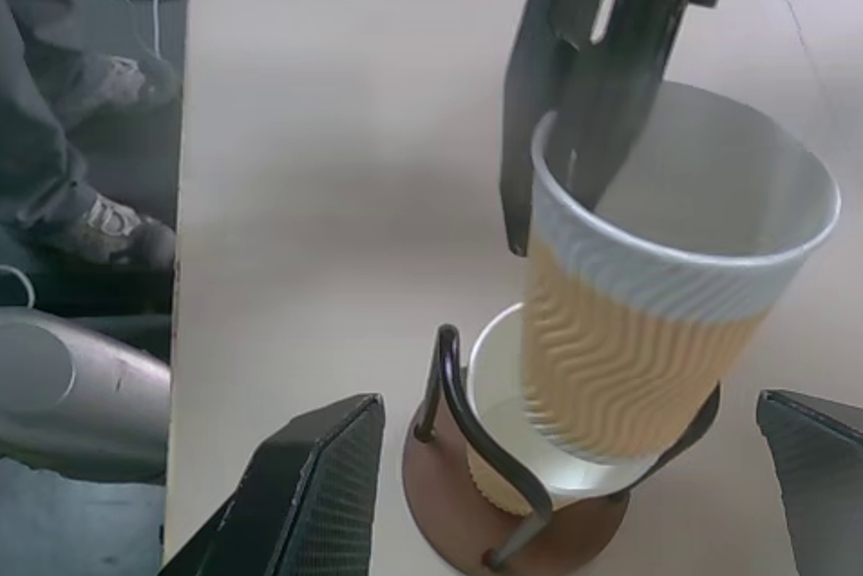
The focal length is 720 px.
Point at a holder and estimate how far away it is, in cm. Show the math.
Position in the image: (491, 544)
Endpoints: (416, 412), (580, 565)
Size in the image = sqrt((580 - 416)^2 + (565 - 412)^2) = 224 px
True size ≈ 9.5 cm
Depth = focal length * true size / size in the image = 720 * 9.5 / 224 = 30.5 cm
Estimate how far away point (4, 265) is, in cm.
104.3
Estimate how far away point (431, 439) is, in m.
0.31
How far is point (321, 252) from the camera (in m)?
0.35
